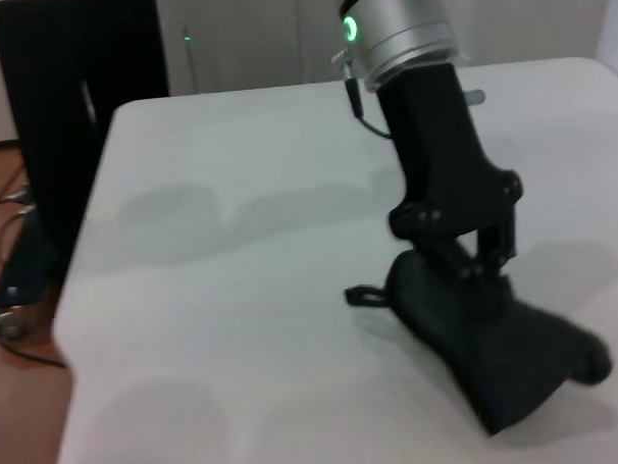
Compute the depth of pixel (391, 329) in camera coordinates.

42.5 centimeters.

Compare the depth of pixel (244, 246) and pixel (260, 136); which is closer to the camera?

Pixel (244, 246).

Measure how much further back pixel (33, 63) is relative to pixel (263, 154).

56.0 centimeters.

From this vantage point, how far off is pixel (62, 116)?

125.6 centimeters.

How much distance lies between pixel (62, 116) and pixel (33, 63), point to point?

11.8 centimeters.

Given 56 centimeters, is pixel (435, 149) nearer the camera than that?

Yes.

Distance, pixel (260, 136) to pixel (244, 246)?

18.0 centimeters.

